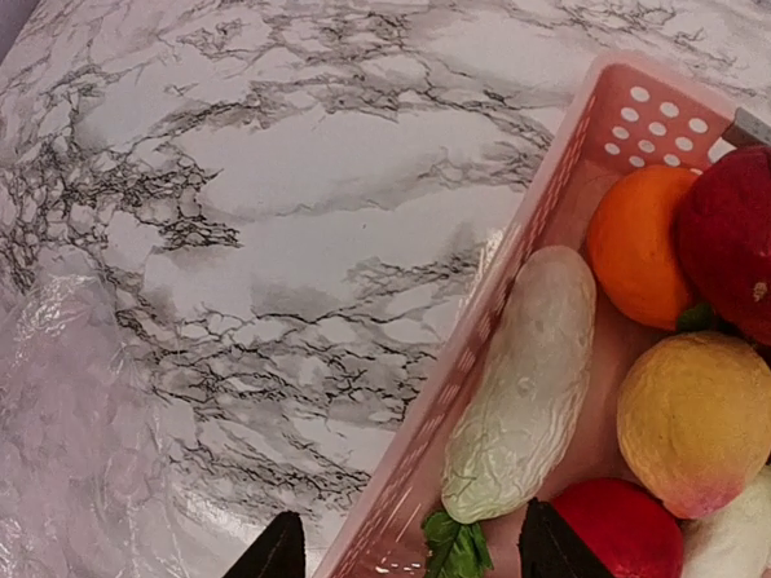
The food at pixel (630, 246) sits 6.3 inches from the camera.
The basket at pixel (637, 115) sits 6.8 inches from the camera.
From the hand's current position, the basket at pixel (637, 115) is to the right.
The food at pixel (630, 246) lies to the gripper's right.
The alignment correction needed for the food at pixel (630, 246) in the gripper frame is 3.5 inches right and 1.5 inches up.
